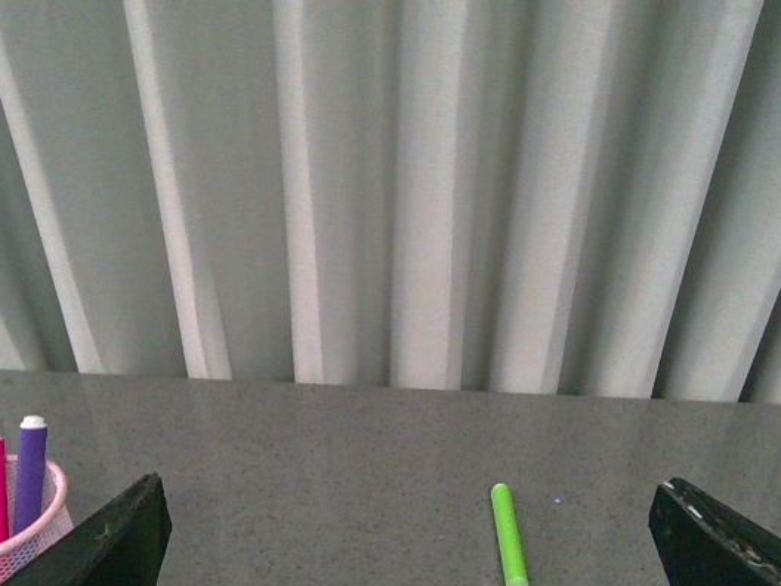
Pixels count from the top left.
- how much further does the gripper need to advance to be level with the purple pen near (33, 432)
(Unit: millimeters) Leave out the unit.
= 210
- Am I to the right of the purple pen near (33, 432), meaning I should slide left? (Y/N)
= Y
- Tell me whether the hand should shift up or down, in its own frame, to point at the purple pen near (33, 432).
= down
